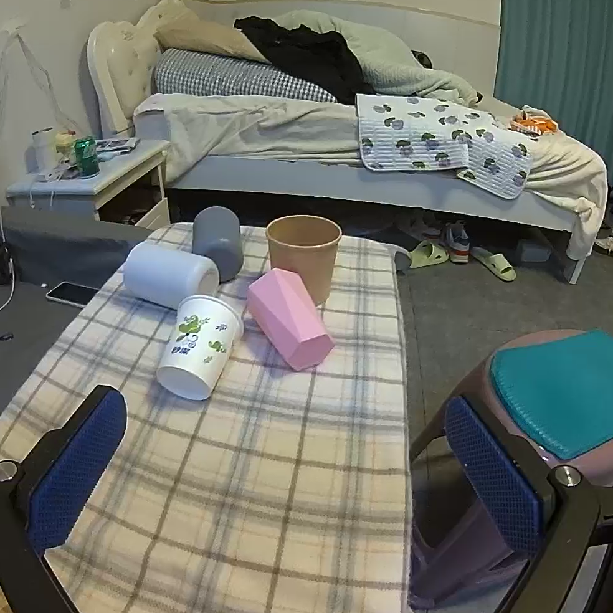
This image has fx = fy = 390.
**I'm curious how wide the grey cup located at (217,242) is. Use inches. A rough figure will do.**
About 3 in, judging by the image.

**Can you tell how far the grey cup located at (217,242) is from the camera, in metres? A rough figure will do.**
Roughly 0.48 m.

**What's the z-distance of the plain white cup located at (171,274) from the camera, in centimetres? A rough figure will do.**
The plain white cup located at (171,274) sits about 42 cm away.

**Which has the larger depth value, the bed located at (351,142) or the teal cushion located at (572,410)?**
I think the bed.

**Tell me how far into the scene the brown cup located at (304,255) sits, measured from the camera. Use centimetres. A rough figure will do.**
That's 42 cm.

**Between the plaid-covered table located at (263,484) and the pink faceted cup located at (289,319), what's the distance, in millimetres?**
Just about 157 mm.

